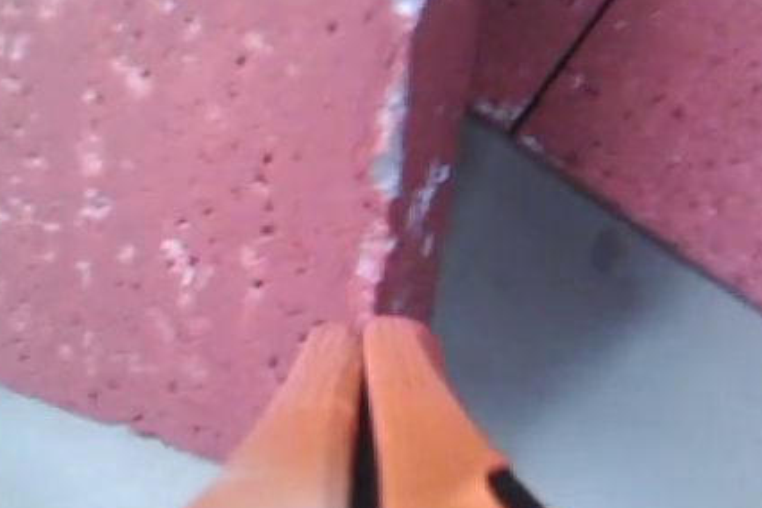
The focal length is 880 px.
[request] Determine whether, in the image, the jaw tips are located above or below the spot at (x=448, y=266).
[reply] below
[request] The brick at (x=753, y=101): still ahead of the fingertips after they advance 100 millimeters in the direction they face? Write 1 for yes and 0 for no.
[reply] 0
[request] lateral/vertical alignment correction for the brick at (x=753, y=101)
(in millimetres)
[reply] 71 millimeters to the right, then 24 millimeters up
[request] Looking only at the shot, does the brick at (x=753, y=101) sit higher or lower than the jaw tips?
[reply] higher
